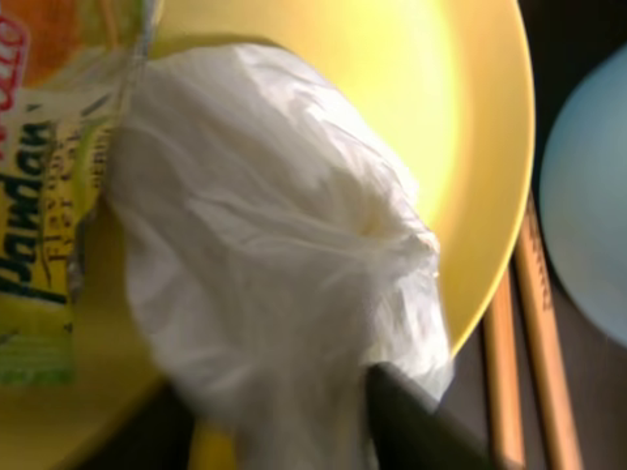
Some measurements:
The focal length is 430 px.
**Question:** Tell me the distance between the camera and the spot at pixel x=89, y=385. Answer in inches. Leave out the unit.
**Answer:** 3.9

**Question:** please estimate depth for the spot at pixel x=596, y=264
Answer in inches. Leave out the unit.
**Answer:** 4.8

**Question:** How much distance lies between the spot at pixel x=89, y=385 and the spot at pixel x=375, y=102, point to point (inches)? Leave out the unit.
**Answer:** 4.2

